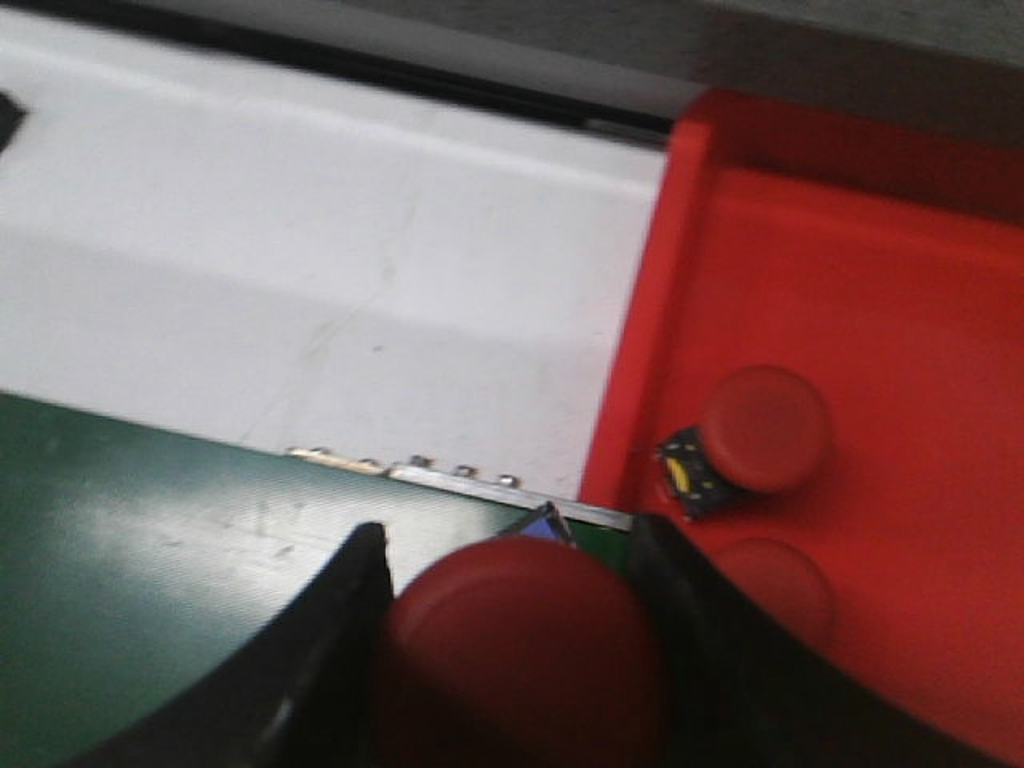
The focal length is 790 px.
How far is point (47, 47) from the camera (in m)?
0.371
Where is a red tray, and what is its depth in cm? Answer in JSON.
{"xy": [837, 248], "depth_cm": 33.0}
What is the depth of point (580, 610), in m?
0.092
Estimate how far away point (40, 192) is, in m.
0.347
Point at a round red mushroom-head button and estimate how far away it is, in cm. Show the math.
Position in the image: (520, 660)
Edge pixels: (378, 652), (661, 652)
Span in pixels = 661 - 378 = 283 px
Real span ≈ 3.3 cm
Distance = focal length × real span / span in pixels = 790 × 3.3 / 283 = 9.2 cm
